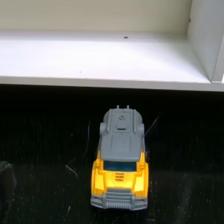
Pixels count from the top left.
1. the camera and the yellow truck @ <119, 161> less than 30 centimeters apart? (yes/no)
yes
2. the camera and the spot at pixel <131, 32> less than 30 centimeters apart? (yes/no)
no
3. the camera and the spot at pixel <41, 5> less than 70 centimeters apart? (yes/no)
yes
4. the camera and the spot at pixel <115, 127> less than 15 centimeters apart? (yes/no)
no
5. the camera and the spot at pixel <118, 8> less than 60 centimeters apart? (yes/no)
yes
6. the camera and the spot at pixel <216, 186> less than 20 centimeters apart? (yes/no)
no
